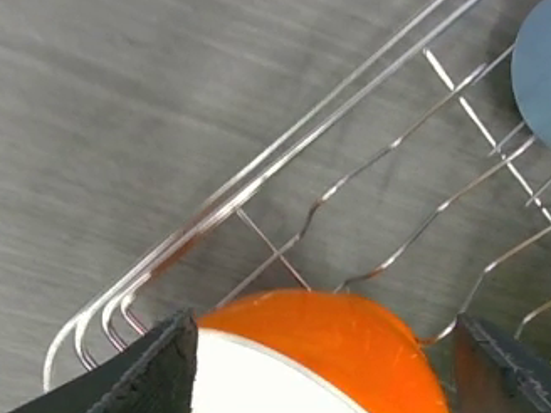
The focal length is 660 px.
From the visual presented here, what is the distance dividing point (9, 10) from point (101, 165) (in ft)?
0.23

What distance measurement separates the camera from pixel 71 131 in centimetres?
29.1

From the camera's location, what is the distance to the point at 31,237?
0.29m

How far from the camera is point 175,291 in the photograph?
299 mm

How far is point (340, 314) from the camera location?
21.0cm

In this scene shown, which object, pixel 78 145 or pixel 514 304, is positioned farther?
pixel 514 304

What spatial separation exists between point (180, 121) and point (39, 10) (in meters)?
0.07

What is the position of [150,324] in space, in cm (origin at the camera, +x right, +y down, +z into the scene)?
(-5.5, 5.3, 29.8)

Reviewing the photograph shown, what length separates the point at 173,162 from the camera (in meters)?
0.30

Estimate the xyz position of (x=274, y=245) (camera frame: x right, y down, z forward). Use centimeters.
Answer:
(0.0, 1.8, 30.6)

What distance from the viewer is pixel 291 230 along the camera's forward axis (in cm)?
30.7

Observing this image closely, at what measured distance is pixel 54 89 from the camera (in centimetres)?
29.0

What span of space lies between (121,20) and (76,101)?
0.04 metres

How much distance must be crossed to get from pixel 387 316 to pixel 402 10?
0.514 feet

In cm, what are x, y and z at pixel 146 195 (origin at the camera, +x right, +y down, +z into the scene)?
(-5.5, -0.4, 29.7)

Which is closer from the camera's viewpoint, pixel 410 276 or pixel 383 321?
pixel 383 321

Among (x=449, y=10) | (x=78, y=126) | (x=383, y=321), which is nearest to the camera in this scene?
(x=383, y=321)

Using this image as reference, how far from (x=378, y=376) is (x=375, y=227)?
0.429ft

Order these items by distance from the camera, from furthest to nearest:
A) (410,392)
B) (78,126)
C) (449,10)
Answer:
1. (449,10)
2. (78,126)
3. (410,392)

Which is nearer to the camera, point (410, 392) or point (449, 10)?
point (410, 392)

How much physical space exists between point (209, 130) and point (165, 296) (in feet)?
0.25

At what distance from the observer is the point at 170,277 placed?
0.981 ft

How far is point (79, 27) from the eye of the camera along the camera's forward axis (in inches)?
11.45
